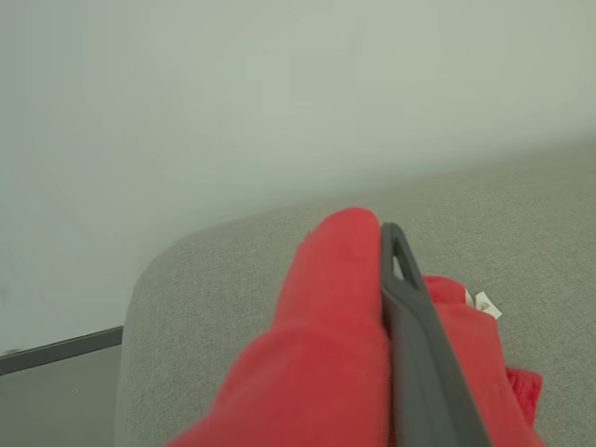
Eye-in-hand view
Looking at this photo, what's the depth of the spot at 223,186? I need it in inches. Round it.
about 20 inches
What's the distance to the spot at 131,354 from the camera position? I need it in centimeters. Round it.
about 27 centimeters
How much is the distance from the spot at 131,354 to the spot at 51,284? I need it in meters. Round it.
about 0.43 meters
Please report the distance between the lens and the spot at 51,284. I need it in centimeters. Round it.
about 61 centimeters
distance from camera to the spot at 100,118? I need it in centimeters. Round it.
about 42 centimeters
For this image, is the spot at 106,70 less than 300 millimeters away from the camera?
no
